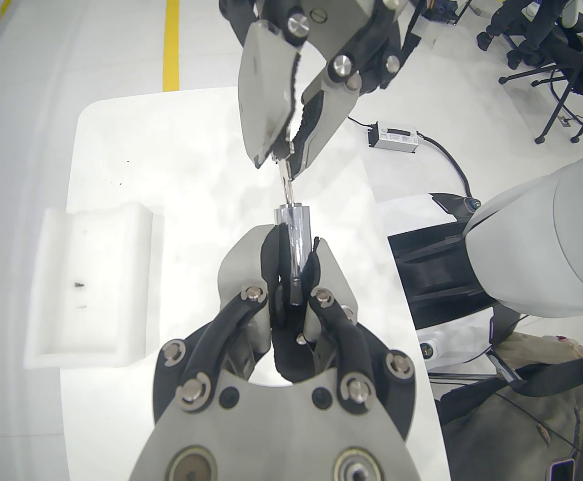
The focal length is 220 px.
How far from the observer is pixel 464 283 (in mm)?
685

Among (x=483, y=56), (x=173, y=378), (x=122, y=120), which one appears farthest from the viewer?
(x=483, y=56)

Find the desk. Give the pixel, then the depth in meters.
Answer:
[181, 136], 0.453 meters

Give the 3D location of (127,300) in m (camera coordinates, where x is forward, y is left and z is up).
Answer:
(0.316, 0.224, -0.084)

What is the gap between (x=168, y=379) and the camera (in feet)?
0.212

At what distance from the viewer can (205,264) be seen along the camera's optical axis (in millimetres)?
386

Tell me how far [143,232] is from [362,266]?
15.60 inches

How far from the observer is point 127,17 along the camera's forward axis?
58.22 inches

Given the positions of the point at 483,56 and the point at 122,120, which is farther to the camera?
the point at 483,56

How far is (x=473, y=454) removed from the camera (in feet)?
1.350

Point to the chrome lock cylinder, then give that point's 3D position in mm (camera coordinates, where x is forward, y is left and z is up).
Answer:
(296,245), at (107, -9, -1)

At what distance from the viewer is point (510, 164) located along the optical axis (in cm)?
131.8

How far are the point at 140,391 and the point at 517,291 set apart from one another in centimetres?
62.3

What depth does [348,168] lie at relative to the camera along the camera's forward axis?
0.461 metres

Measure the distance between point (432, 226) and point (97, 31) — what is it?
2509 millimetres

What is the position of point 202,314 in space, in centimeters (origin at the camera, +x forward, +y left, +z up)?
(36.3, 12.7, -11.8)

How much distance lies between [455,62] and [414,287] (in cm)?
200.4

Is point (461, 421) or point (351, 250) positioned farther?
point (461, 421)

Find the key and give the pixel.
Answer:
(286,184)

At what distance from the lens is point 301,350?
4.19 inches
